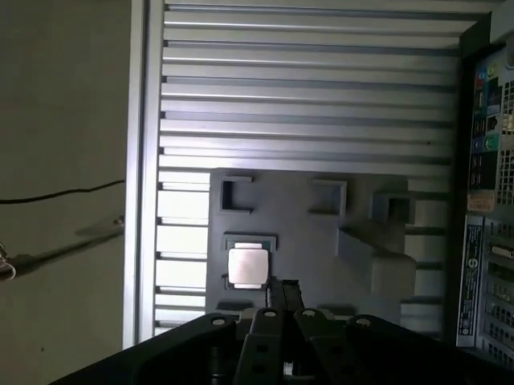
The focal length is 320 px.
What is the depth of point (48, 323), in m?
1.193
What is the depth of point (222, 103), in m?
0.352
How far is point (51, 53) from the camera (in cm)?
116.4
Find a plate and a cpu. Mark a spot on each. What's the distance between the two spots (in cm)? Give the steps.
Plate: pixel (305, 241), depth: about 35.0 cm
Cpu: pixel (246, 267), depth: about 33.6 cm
Offset across the image: about 6.9 cm
Depth offset = 35.0 - 33.6 = 1.4 cm
Straight-line distance = sqrt(offset across the image^2 + depth offset^2) = sqrt(6.9^2 + 1.4^2) = 7.0 cm
